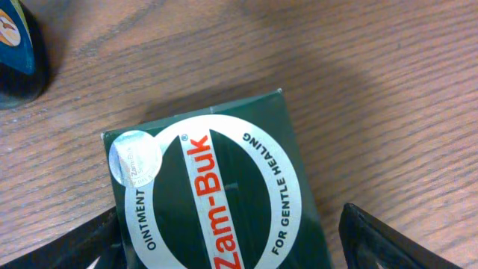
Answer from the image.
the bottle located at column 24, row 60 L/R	Left
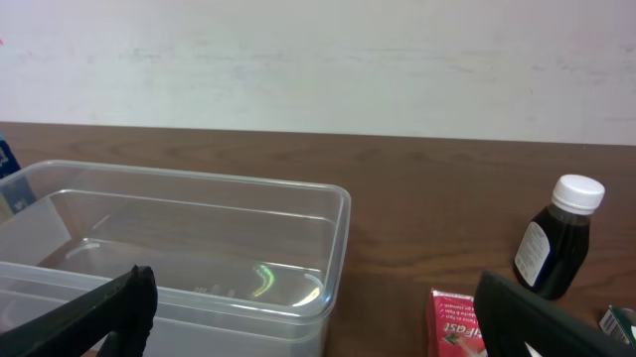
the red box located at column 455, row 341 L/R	Right
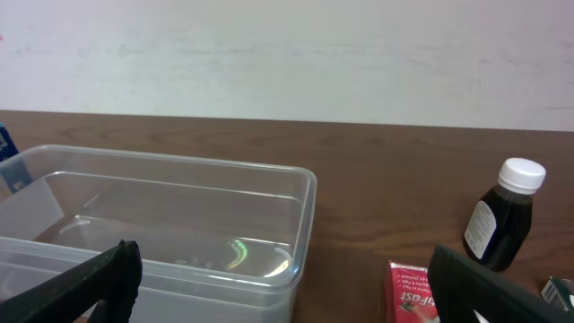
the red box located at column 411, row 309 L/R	Right
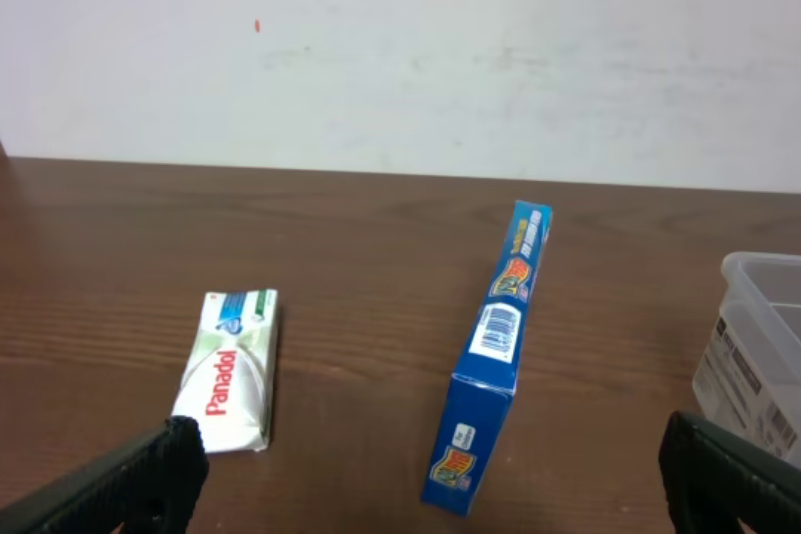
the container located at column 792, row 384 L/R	Right
